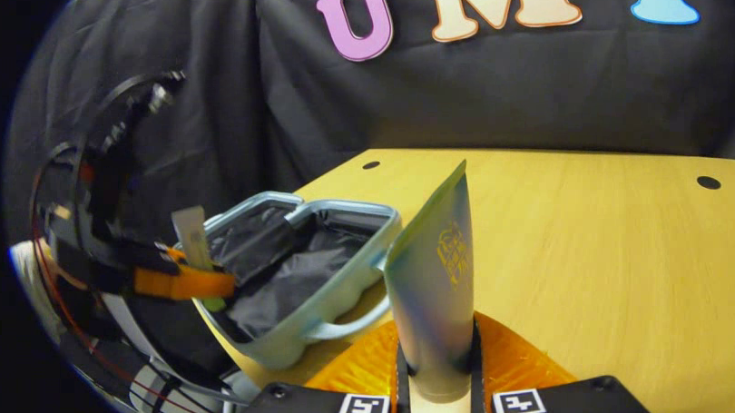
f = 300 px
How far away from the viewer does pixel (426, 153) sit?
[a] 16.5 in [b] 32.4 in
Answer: b
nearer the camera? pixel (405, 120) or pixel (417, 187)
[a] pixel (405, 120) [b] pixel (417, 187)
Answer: b
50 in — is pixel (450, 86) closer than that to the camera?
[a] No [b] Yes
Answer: b
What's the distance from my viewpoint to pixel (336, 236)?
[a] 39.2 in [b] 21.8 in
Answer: b
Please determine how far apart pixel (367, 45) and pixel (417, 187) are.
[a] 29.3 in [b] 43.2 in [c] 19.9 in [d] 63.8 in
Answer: c
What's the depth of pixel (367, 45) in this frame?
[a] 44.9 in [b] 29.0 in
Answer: b
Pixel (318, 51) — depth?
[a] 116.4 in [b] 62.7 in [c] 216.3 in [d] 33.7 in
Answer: d
